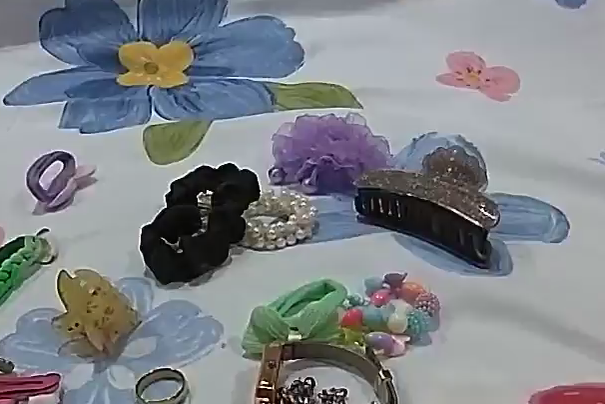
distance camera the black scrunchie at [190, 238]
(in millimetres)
I'd estimate 329 mm.
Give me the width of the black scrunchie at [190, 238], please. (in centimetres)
I'd say 4.7 cm.
